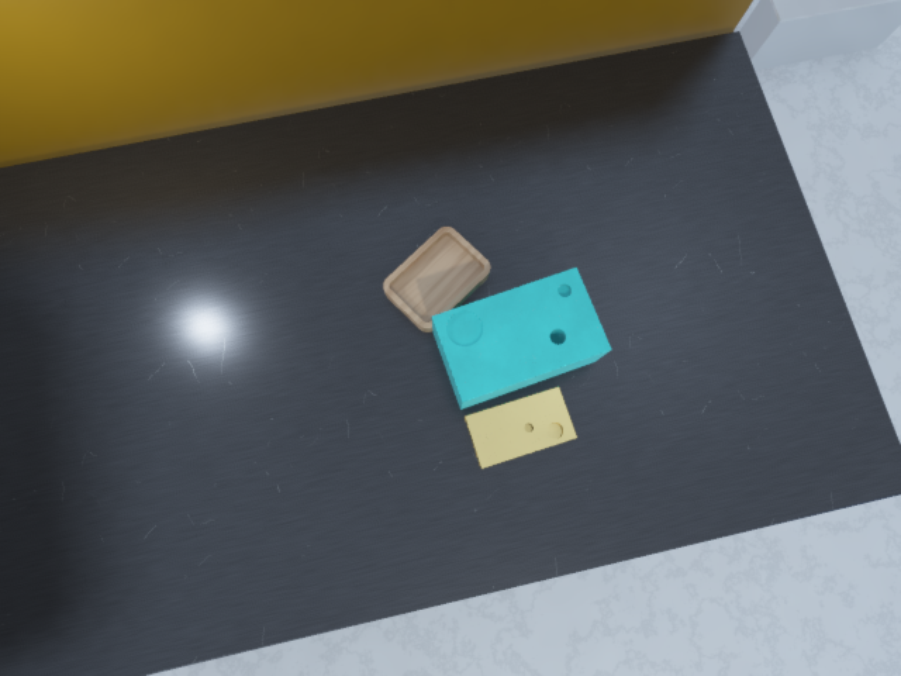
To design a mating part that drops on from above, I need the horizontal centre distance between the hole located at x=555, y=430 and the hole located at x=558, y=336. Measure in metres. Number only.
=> 0.102
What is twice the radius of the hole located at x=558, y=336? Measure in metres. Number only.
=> 0.019
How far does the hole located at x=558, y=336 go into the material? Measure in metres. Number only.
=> 0.026
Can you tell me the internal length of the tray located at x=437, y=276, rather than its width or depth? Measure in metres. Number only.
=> 0.107
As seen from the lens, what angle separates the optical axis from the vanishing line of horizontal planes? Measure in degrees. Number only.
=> 77
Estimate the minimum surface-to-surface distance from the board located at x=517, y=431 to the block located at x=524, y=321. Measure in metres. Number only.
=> 0.011
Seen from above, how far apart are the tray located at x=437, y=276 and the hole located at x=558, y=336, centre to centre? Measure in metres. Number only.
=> 0.166
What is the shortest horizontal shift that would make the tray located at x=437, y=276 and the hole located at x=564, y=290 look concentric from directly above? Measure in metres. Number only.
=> 0.153
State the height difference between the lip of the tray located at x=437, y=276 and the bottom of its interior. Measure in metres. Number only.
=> 0.013
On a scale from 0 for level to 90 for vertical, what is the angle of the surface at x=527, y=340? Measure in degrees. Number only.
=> 0
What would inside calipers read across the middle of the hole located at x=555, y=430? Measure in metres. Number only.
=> 0.020
